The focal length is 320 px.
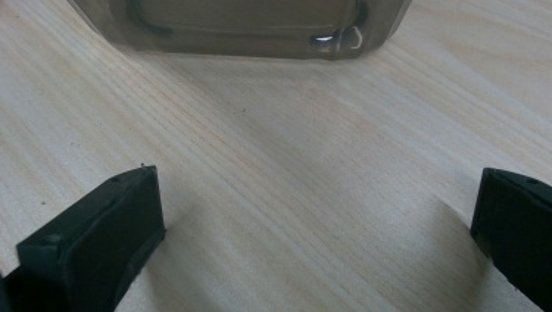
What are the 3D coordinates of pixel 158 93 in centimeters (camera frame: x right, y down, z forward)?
(-4.5, -2.4, 12.4)

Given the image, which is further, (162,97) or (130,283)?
(162,97)

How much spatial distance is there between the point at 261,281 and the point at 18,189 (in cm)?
8.6

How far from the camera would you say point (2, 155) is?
0.375 ft

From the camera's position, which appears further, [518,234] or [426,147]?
[426,147]

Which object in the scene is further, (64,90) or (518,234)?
(64,90)

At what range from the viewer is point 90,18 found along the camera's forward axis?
0.142 meters

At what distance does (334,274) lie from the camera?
9.2 cm

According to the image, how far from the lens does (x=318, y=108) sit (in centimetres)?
11.8

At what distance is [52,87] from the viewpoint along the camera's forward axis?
0.127 m

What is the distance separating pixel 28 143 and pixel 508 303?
0.532ft

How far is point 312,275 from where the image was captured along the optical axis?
92 mm

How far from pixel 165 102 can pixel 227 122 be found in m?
0.026

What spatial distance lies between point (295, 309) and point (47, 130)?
106mm

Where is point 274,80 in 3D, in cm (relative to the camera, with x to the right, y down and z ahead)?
(0.0, -3.0, 12.5)

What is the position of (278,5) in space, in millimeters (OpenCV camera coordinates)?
(1, -67, 142)

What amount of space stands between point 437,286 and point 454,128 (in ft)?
0.181

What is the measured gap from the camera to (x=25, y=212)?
104mm

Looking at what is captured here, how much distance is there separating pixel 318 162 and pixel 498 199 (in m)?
0.052

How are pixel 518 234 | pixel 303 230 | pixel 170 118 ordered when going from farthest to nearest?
1. pixel 170 118
2. pixel 303 230
3. pixel 518 234

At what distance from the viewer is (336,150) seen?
0.361 ft

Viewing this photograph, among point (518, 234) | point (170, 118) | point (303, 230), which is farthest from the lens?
point (170, 118)

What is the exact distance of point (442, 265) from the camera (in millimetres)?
92
